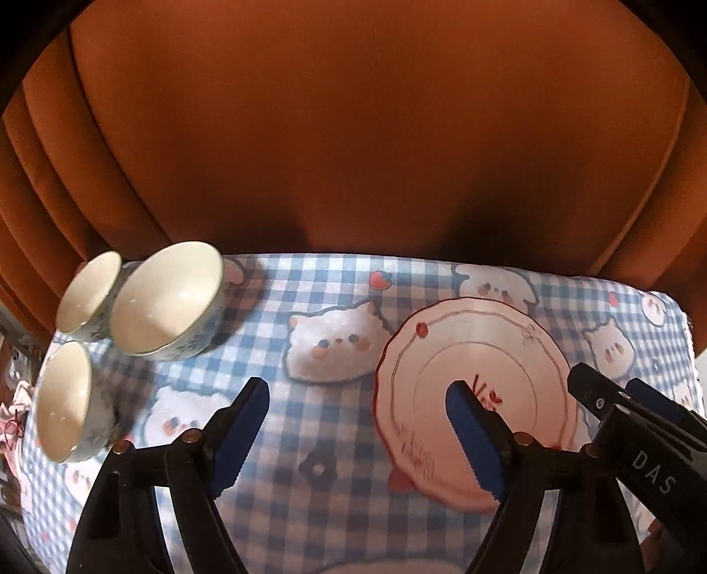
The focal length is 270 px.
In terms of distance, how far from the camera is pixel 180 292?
234 millimetres

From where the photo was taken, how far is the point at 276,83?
14.4cm

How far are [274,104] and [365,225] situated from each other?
15.1 centimetres

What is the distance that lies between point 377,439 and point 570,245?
0.298m

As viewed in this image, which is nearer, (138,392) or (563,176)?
(563,176)

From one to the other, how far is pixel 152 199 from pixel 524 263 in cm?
44.6

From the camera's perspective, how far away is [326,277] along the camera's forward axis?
28.4cm

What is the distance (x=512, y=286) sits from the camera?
269 millimetres

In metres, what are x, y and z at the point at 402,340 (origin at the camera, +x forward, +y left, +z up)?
(0.204, -0.035, -0.024)

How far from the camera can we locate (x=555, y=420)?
0.536 feet

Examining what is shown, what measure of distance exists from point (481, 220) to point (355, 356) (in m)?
0.183

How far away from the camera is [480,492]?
0.138 m

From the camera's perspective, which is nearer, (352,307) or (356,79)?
(356,79)

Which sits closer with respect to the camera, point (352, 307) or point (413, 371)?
point (413, 371)

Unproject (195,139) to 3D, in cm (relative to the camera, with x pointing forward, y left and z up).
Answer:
(17.7, 14.3, 15.1)

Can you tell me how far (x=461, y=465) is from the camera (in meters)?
0.163

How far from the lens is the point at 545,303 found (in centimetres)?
25.9

